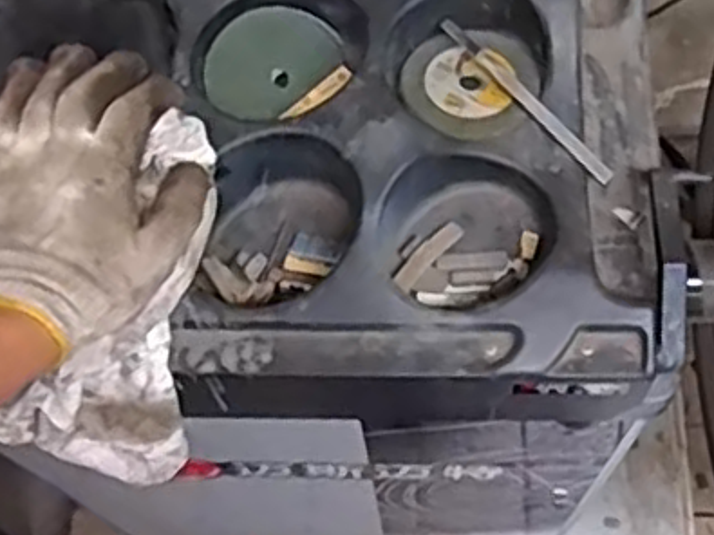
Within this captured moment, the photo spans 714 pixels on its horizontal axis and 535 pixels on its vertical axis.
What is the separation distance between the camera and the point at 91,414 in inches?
27.43

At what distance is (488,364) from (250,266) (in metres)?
0.178

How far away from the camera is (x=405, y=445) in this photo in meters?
0.834

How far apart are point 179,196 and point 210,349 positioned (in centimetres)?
10.2

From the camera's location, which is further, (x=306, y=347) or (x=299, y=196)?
(x=299, y=196)

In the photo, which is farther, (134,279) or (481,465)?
(481,465)

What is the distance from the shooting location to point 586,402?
0.672 meters

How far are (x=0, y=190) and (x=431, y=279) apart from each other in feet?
0.894

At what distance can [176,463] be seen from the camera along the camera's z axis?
2.541ft

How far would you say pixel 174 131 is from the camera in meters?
0.631

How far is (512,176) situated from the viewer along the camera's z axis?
2.250 ft

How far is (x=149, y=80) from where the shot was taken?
63.5cm

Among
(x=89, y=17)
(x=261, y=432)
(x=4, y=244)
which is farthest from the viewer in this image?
(x=261, y=432)

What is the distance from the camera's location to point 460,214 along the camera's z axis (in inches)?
27.66

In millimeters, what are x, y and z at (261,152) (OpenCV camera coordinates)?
(-63, -76, 681)

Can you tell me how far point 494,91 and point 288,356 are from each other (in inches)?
9.21

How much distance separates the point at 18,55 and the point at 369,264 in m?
0.251

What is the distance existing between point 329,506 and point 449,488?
0.566 ft

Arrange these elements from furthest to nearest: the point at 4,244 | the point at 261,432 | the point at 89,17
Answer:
1. the point at 261,432
2. the point at 89,17
3. the point at 4,244

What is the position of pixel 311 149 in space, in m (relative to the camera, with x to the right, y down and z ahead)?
(-0.029, -0.078, 0.674)

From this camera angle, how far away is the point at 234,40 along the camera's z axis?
2.338ft

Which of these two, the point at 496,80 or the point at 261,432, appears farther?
the point at 261,432

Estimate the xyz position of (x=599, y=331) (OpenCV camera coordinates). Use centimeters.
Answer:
(15.2, 4.0, 63.3)
